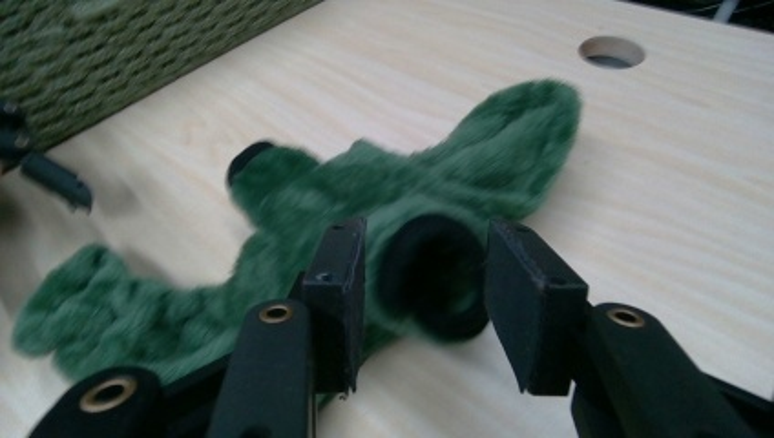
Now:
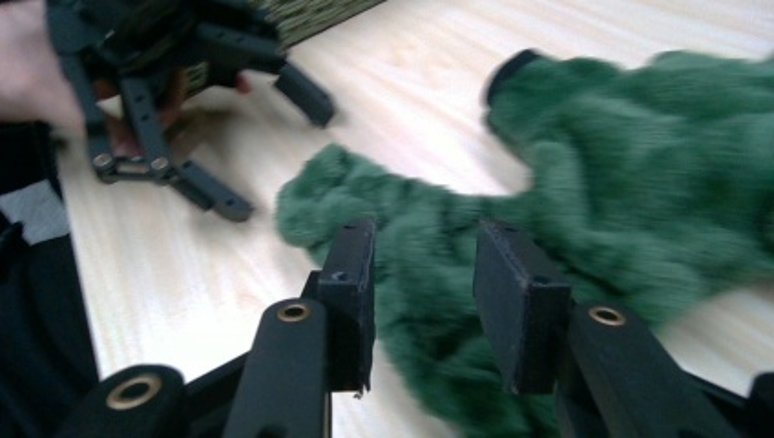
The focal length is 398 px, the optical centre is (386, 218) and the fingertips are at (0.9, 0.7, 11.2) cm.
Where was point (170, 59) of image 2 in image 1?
out of view
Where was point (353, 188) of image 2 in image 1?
[88, 296]
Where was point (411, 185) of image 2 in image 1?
[136, 287]
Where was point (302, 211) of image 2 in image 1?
[29, 328]
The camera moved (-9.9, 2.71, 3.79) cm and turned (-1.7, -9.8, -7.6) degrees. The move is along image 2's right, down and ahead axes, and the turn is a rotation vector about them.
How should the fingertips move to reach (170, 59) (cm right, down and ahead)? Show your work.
Same point in image 1: out of view, so can't triangulate
Depth ~ 21.2 cm
Right of the camera ~ -11.6 cm
Down from the camera ~ -8.6 cm
Offset = (right, down, depth) - fingertips = (-11.6, -8.6, 21.2) - (0.9, 0.7, 11.2) = (-12.5, -9.3, 10.0) cm
Between the fingers? no
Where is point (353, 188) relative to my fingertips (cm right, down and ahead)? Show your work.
Same point in image 1: (88, 296)
Lens distortion: small
Without the rotation = (88, 296) rotated by (1.7, 9.8, 7.6) degrees = (178, 245)
Parallax in x = 178 - 353 = -175 px
Pixels from centre = 178 - 386 = -208 px
Depth = (focal length * move right - pixels from centre * move ahead) / parallax = (398 * (-9.9) - (-208) * 3.79) / (-175) = (-3940.2 - (-788.32)) / (-175) = -3151.88 / (-175) = 18.0 cm
Right of the camera = (x - centre x) * depth / focal length = (353 - 386) * 18.0 / 398 = -1.5 cm
Down from the camera = (y - centre y) * depth / focal length = (188 - 218) * 18.0 / 398 = -1.4 cm
Offset = (right, down, depth) - fingertips = (-1.5, -1.4, 18.0) - (0.9, 0.7, 11.2) = (-2.4, -2.1, 6.8) cm
Between the fingers? no
